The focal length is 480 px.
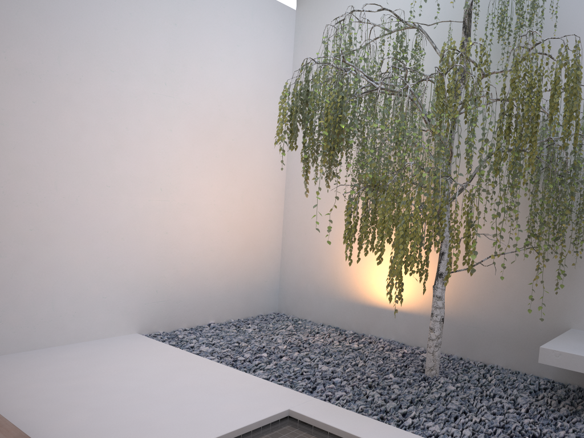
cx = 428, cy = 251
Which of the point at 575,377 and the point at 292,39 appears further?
the point at 292,39

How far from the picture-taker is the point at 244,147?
4.71 metres

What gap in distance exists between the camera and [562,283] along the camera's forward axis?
141 inches

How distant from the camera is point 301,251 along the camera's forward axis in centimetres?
506

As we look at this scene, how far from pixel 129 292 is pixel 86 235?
22.3 inches

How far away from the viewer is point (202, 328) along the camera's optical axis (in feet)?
14.6

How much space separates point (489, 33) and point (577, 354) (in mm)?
2606

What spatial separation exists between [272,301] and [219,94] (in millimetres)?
2157

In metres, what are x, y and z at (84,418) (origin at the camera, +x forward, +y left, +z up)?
(2.45, 1.74, -0.86)

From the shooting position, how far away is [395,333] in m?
4.42

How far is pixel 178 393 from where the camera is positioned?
2846 millimetres

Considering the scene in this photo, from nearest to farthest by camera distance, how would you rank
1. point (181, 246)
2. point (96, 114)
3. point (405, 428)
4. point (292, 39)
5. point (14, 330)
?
1. point (405, 428)
2. point (14, 330)
3. point (96, 114)
4. point (181, 246)
5. point (292, 39)

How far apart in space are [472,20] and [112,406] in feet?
12.0

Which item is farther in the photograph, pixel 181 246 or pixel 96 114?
pixel 181 246

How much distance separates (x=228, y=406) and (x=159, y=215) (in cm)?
216

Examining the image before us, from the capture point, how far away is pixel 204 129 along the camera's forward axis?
434 centimetres

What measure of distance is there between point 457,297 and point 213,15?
3356mm

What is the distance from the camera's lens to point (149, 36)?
12.7 feet

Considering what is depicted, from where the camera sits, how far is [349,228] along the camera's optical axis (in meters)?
2.82

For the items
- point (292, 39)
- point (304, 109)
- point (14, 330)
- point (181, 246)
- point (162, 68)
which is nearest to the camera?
point (304, 109)

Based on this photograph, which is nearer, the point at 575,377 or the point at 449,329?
the point at 575,377

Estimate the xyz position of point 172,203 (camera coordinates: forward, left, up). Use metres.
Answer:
(4.17, 2.22, 0.41)

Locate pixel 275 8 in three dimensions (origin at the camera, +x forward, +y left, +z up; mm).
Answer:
(4827, 1575, 2448)
